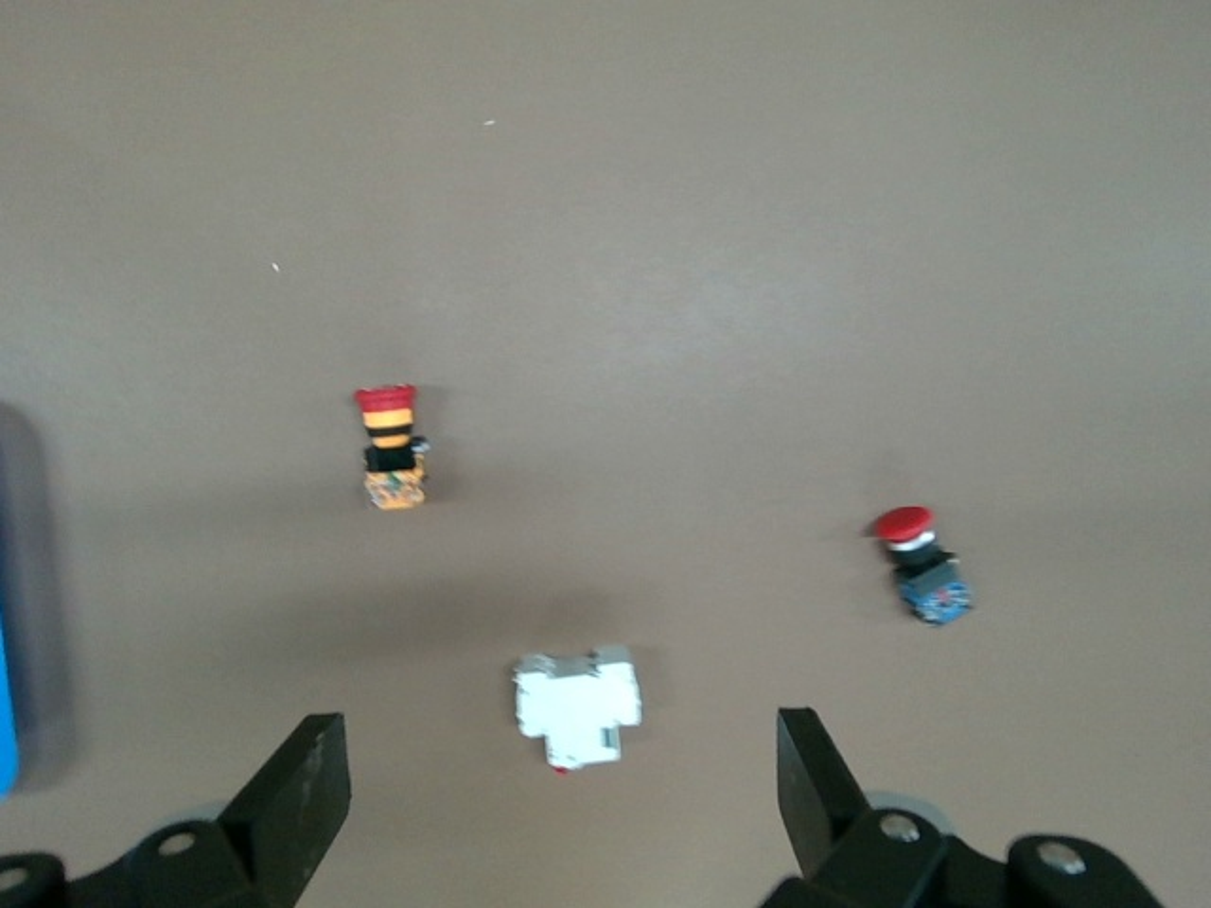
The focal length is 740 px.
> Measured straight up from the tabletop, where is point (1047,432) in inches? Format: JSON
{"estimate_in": 0.0}
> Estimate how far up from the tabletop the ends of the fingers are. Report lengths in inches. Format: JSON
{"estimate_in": 13.2}
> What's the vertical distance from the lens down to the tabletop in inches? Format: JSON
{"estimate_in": 19.4}
